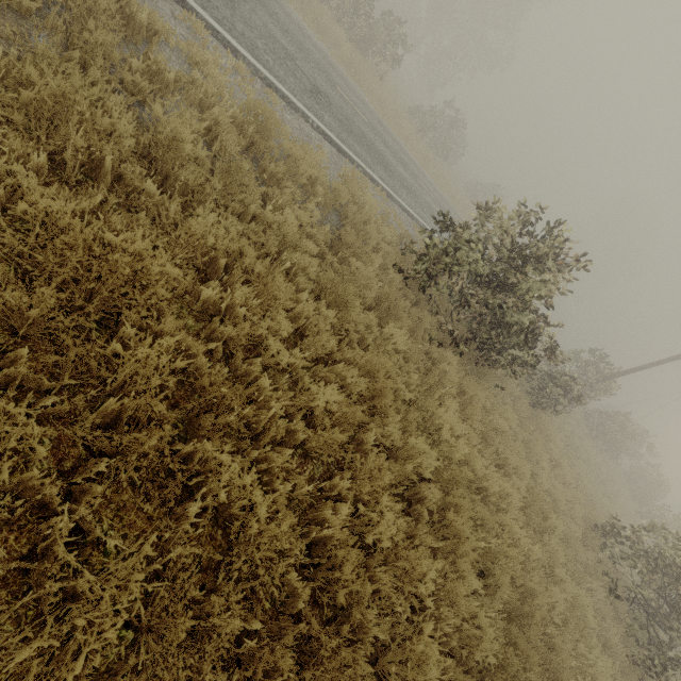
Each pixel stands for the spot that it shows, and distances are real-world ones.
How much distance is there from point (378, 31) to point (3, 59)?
2225 centimetres

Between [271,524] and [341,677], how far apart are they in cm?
116

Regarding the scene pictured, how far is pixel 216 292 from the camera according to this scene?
352cm

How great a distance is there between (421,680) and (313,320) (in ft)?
12.6

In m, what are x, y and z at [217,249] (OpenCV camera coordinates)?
(-1.35, -1.00, 3.75)

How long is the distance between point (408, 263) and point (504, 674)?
313 inches

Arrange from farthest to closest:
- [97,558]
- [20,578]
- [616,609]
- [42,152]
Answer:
[616,609]
[42,152]
[97,558]
[20,578]

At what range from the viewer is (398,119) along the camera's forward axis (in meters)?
21.2

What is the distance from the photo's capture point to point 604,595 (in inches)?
337

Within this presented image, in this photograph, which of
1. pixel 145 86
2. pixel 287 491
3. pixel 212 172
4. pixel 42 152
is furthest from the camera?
pixel 212 172

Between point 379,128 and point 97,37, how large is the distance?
12801 mm

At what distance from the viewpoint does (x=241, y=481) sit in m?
2.65

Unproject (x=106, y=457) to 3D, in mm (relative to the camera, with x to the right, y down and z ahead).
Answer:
(-1680, 838, 2449)

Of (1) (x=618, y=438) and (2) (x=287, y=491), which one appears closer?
(2) (x=287, y=491)

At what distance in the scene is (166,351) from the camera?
290cm

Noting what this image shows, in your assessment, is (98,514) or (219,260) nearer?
(98,514)

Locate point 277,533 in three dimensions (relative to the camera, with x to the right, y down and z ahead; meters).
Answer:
(-0.49, 1.49, 2.63)

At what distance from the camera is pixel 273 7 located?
380 inches

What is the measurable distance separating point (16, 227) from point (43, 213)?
0.61m

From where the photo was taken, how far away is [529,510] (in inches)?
301

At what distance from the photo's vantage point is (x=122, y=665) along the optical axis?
1.99m

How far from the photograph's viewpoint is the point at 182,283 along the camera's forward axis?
3.46 m

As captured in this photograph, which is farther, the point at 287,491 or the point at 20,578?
the point at 287,491
